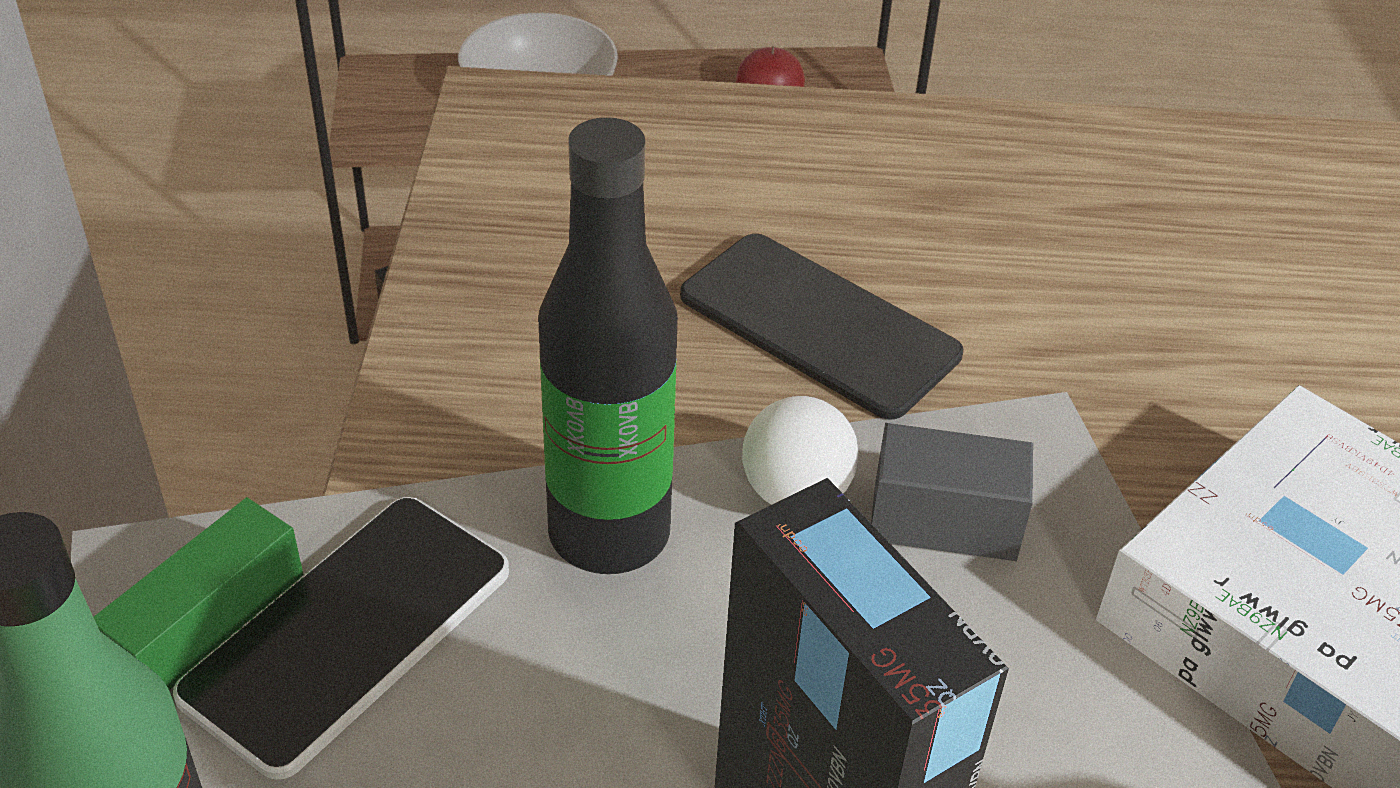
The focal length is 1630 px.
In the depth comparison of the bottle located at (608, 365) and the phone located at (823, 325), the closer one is the bottle.
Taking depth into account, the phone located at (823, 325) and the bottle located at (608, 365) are twenty-four centimetres apart.
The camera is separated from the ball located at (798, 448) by seventy-seven centimetres.
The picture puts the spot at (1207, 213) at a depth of ninety-nine centimetres.
